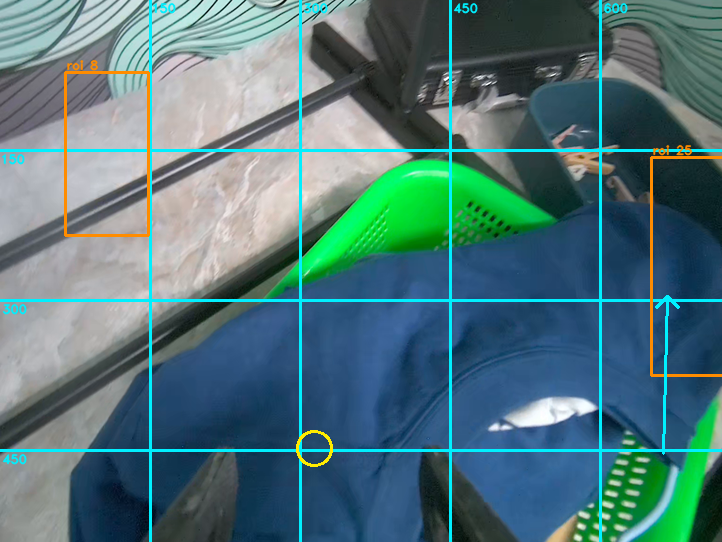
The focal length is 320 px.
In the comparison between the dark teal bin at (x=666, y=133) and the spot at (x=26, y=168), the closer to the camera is the spot at (x=26, y=168).
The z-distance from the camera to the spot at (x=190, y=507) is 64 millimeters.
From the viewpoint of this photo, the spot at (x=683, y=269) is 257 millimeters away.
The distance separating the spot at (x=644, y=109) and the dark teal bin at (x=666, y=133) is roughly 39 millimeters.
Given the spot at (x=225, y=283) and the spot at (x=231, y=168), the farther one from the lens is the spot at (x=231, y=168).
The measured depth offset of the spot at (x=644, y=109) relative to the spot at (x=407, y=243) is 91 millimeters.
